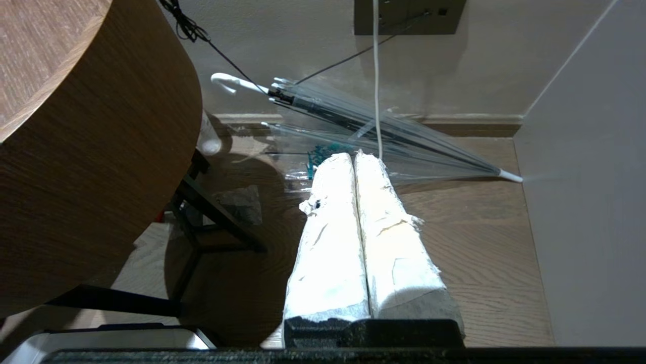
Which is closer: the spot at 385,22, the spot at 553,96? The spot at 385,22.
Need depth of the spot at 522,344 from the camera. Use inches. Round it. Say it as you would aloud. Twenty-five inches.
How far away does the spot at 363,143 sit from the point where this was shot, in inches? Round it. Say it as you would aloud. Twenty-seven inches.
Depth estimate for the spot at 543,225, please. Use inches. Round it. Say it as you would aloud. Twenty-six inches.
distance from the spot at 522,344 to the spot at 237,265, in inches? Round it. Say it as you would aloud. Twenty-four inches.
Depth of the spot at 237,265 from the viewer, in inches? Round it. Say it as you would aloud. Twenty-nine inches.
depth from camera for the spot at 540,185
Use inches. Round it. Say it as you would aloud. Twenty-seven inches.
